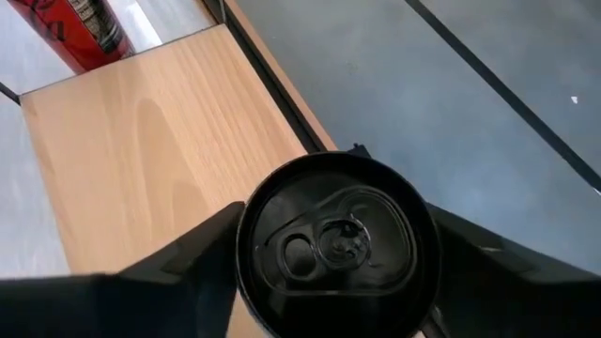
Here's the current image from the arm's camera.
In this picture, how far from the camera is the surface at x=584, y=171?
The camera is 1.259 meters from the surface at x=584, y=171.
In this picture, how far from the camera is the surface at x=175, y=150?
The camera is 0.257 meters from the surface at x=175, y=150.
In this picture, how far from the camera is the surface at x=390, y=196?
The camera is 0.091 meters from the surface at x=390, y=196.
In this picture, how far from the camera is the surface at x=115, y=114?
The camera is 0.266 meters from the surface at x=115, y=114.
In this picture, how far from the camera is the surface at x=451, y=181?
The camera is 1.214 meters from the surface at x=451, y=181.
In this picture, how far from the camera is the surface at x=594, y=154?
The camera is 1.291 meters from the surface at x=594, y=154.
